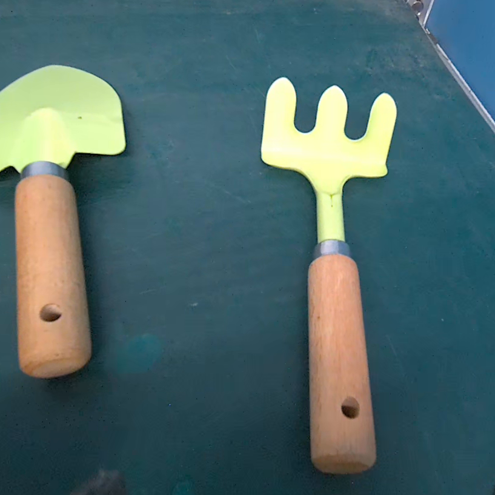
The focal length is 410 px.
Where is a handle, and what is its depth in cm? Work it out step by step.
Position in the image: (53, 296)
Opposite edges: (49, 173), (55, 376)
Apparent span = √((55 - 49)² + (376 - 173)²) = 203 px
Real span ≈ 8.6 cm
Depth = focal length × real span / apparent span = 410 × 8.6 / 203 = 17.4 cm
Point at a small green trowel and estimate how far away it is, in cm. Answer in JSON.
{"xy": [53, 117], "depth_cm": 21.8}
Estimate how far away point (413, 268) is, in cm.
22.0
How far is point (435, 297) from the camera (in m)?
0.212
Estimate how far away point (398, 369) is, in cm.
18.7
